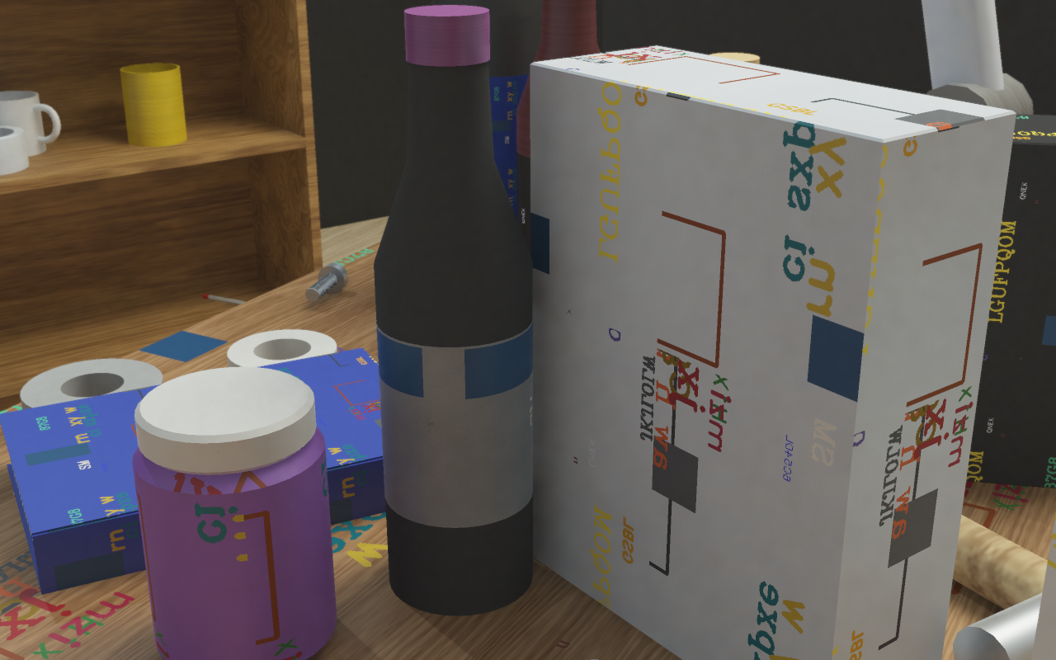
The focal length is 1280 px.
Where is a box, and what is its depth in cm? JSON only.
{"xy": [757, 348], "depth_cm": 41.1}
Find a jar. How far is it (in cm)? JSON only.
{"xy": [235, 516], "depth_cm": 43.8}
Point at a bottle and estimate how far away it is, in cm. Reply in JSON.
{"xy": [454, 338], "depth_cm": 46.6}
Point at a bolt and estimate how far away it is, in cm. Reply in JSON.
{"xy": [327, 281], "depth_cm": 84.6}
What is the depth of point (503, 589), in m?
0.511
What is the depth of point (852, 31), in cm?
113.5
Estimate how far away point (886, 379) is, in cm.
38.8
